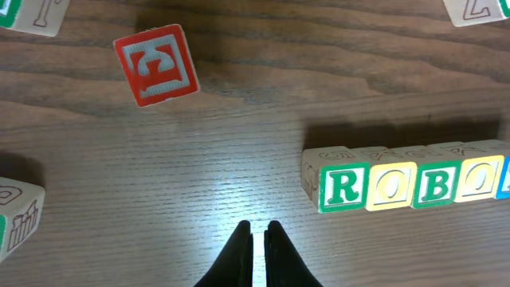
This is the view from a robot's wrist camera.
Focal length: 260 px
Query: Teleop here, how wide is the red block at pixel [153, 51] so I can set the jaws? Report lengths in centimetres.
Result: About 2.8 centimetres across.
Query: the green block at pixel [438, 174] vs the red block at pixel [153, 51], which is further away
Result: The green block is further away.
